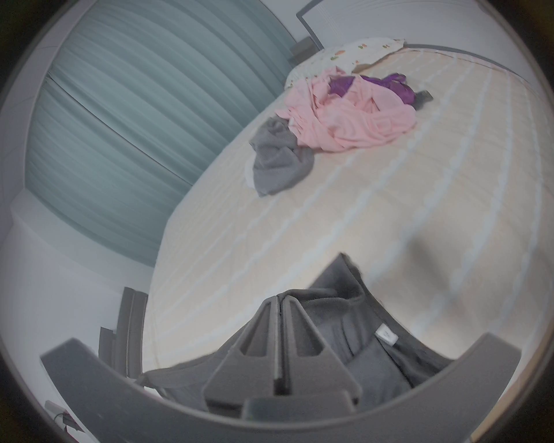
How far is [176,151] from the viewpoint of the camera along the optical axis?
3.800 ft

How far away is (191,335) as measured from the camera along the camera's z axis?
28.9 centimetres

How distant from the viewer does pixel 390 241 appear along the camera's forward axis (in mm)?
152

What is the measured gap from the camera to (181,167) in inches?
49.67

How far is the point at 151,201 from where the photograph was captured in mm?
1361

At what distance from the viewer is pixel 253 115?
118.1 centimetres

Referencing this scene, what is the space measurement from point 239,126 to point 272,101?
378mm

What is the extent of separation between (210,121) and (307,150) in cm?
124.3

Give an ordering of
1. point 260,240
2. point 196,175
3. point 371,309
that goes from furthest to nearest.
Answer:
1. point 196,175
2. point 260,240
3. point 371,309

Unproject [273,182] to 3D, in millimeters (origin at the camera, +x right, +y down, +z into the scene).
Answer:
(-6, -80, 309)

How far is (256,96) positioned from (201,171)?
0.880 metres

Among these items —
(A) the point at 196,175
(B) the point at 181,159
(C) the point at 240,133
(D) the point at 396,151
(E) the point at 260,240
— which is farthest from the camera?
(A) the point at 196,175

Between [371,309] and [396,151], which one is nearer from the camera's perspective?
[371,309]

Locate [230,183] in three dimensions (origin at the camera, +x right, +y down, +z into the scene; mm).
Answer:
(-182, -148, 559)

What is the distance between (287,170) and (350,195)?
0.458ft

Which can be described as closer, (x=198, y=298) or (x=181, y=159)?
(x=198, y=298)

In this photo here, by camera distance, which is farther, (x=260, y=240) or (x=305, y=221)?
(x=260, y=240)

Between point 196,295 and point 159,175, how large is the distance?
1464 millimetres

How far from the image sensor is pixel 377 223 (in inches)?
6.76

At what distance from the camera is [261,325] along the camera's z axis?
0.066 m

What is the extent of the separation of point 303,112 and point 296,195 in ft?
0.618

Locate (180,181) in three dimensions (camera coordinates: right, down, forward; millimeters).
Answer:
(-988, -405, 1351)

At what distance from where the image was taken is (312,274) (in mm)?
197
